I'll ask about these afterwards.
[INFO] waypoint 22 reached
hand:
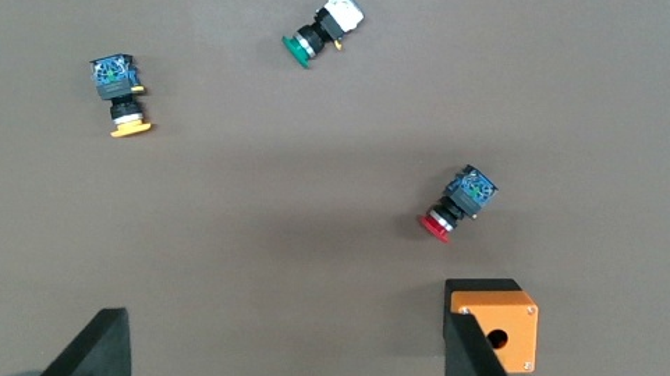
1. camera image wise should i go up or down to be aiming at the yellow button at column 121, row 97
Up.
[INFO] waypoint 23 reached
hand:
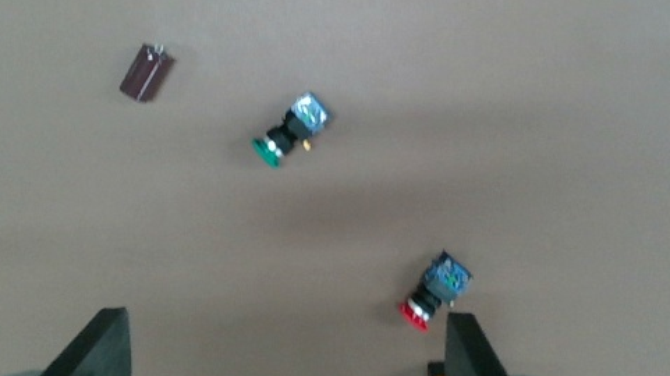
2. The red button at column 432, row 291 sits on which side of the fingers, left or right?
Right.
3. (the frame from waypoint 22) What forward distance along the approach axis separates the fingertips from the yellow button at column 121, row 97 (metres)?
Approximately 0.374 m.
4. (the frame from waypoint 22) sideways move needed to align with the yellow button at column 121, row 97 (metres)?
Left by 0.188 m.
